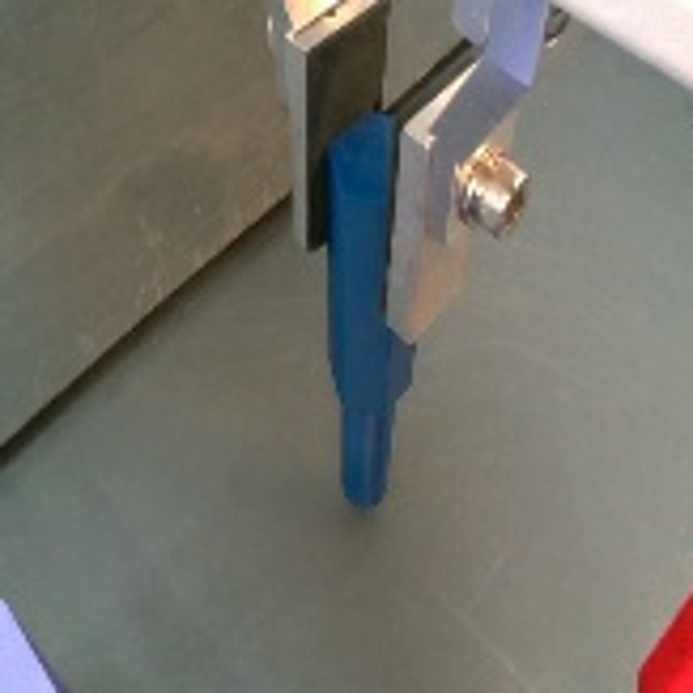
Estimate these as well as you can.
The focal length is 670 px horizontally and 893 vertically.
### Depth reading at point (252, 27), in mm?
281 millimeters

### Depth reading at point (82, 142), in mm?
242 millimeters

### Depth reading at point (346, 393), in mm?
196 millimeters

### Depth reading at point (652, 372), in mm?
248 millimeters

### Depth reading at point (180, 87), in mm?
263 millimeters

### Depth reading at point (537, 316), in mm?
263 millimeters

